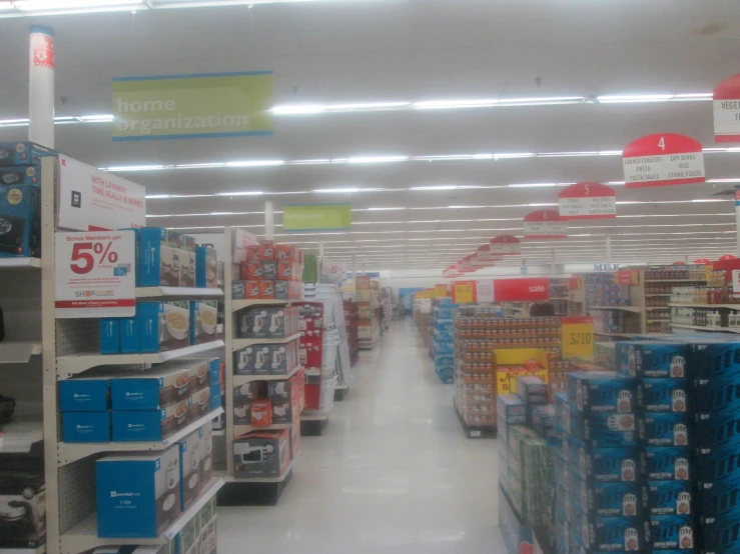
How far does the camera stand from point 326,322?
296 inches

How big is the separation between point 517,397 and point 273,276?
240cm

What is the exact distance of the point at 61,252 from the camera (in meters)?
2.41

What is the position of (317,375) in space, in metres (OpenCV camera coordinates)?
(-0.69, 1.31, 6.59)

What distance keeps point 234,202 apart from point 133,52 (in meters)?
8.56

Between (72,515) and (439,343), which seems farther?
(439,343)

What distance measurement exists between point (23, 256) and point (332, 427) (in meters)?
5.26

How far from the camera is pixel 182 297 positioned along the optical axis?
11.9 ft

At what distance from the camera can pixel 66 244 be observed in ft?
7.91

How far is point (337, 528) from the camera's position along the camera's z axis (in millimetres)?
3895

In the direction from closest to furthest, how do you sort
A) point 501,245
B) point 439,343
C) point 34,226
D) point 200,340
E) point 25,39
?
point 34,226
point 200,340
point 25,39
point 439,343
point 501,245

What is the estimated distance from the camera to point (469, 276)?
43.3 meters

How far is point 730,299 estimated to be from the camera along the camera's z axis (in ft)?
23.5

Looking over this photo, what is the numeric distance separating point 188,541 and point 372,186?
1032 cm

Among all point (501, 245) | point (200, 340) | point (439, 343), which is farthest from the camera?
point (501, 245)

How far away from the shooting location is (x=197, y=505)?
2.83 m

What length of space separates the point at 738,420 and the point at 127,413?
2693mm

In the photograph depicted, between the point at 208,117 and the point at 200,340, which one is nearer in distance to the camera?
the point at 200,340

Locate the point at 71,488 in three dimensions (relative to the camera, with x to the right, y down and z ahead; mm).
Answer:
(-1512, 1073, 2514)

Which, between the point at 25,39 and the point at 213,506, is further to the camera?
the point at 25,39

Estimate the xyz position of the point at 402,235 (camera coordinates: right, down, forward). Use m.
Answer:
(1.40, -1.81, 21.59)

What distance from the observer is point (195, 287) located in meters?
2.96

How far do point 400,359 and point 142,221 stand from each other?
36.4 feet
